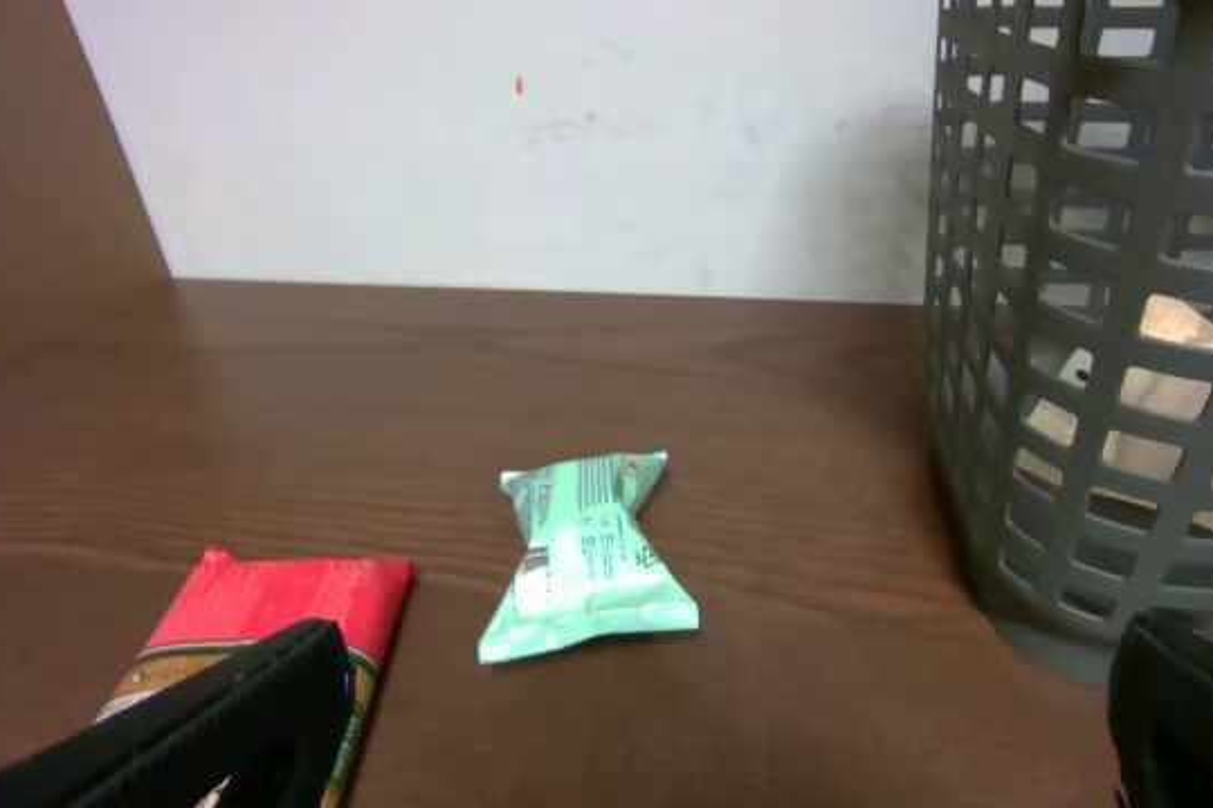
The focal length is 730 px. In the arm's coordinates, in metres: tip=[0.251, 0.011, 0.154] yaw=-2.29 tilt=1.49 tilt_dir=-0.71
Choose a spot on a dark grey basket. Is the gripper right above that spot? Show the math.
Dark grey basket: pixel (1171, 135)
Going straight down, the gripper lands: below the image
Error right in the image ≈ 0.114 m
Error up in the image ≈ 0.117 m
Image right, in the arm's axes = (cos(yaw), sin(yaw)) = (cos(-2.29), sin(-2.29)) = (-0.659, -0.752)
Image up, in the arm's axes = (-sin(yaw), cos(yaw)) = (0.752, -0.659)
Move = error right × image right + error up × image up = 0.114 × (-0.659, -0.752) + 0.117 × (0.752, -0.659) = (0.013, -0.163) m
New position = tip + move = (0.251, 0.011) + (0.013, -0.163) = (0.264, -0.152) m
Length of the move = √(0.013² + (-0.163)²) = 0.164 m
Lined up (within 0.02 m)? 0.164 ≥ 0.02, so no
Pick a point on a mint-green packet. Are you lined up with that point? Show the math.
Mint-green packet: pixel (591, 586)
Going straight down, the gripper lands: below the image
Error right in the image ≈ -0.042 m
Error up in the image ≈ 0.152 m
Image right, in the arm's axes = (cos(yaw), sin(yaw)) = (cos(-2.29), sin(-2.29)) = (-0.659, -0.752)
Image up, in the arm's axes = (-sin(yaw), cos(yaw)) = (0.752, -0.659)
Move = error right × image right + error up × image up = -0.042 × (-0.659, -0.752) + 0.152 × (0.752, -0.659) = (0.142, -0.069) m
New position = tip + move = (0.251, 0.011) + (0.142, -0.069) = (0.393, -0.058) m
Length of the move = √(0.142² + (-0.069)²) = 0.158 m
Lined up (within 0.02 m)? 0.158 ≥ 0.02, so no
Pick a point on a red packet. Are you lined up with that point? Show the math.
Red packet: pixel (243, 598)
Going straight down, the gripper lands: below the image
Error right in the image ≈ -0.186 m
Error up in the image ≈ 0.150 m
Image right, in the arm's axes = (cos(yaw), sin(yaw)) = (cos(-2.29), sin(-2.29)) = (-0.659, -0.752)
Image up, in the arm's axes = (-sin(yaw), cos(yaw)) = (0.752, -0.659)
Move = error right × image right + error up × image up = -0.186 × (-0.659, -0.752) + 0.150 × (0.752, -0.659) = (0.235, 0.041) m
New position = tip + move = (0.251, 0.011) + (0.235, 0.041) = (0.486, 0.052) m
Length of the move = √(0.235² + 0.041²) = 0.239 m
Lined up (within 0.02 m)? 0.239 ≥ 0.02, so no
